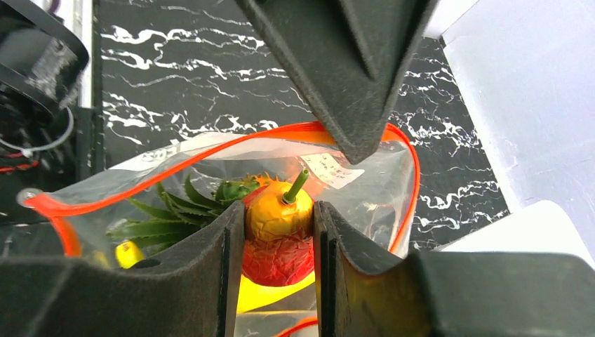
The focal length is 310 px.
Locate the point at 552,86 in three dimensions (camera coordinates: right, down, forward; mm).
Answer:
(480, -160, 567)

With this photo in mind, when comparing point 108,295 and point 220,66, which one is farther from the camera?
point 220,66

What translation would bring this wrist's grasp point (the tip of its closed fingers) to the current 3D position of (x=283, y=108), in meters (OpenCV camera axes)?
(-0.014, -0.112, 0.308)

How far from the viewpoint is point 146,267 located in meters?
0.070

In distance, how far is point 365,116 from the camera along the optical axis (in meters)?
0.112

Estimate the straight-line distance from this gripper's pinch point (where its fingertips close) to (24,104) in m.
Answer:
0.205

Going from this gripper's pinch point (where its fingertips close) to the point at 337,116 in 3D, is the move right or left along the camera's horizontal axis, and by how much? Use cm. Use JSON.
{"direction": "right", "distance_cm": 2.3}

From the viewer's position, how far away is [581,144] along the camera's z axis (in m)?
0.536

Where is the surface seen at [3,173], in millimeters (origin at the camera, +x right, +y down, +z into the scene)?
(-277, 1, 283)

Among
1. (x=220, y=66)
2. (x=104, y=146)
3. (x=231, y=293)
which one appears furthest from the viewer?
(x=220, y=66)

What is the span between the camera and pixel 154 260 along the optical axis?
0.077 metres

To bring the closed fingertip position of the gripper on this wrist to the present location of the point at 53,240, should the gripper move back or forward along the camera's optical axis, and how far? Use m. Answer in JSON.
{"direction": "forward", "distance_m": 0.135}

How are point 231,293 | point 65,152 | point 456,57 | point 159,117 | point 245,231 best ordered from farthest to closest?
1. point 456,57
2. point 159,117
3. point 65,152
4. point 245,231
5. point 231,293

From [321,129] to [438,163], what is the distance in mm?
516

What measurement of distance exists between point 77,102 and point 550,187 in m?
0.778

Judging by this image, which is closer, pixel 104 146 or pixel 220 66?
pixel 104 146

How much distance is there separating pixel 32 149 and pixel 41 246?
0.094 metres

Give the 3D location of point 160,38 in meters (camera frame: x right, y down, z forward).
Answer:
(-0.187, -0.182, 0.411)

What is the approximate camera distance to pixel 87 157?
1.054 ft

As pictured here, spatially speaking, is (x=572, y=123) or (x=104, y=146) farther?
(x=572, y=123)

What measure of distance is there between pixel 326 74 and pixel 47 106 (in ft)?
0.741

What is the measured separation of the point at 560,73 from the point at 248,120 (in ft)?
1.900

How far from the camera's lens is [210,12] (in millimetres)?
464

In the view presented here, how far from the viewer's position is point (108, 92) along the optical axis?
356 millimetres

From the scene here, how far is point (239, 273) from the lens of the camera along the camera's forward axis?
12.2 centimetres

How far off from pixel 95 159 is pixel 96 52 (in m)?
0.142

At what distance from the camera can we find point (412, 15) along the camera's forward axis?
0.094 m
